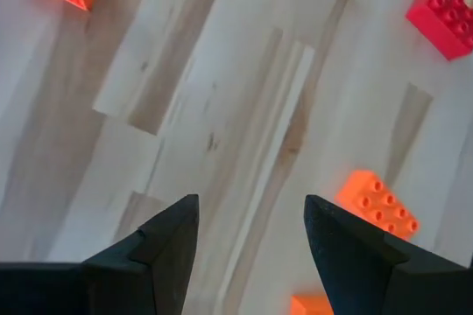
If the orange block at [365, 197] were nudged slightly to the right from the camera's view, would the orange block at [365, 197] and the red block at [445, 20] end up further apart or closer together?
Closer together.
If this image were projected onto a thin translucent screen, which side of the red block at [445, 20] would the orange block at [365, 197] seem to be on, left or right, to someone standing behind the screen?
Right.
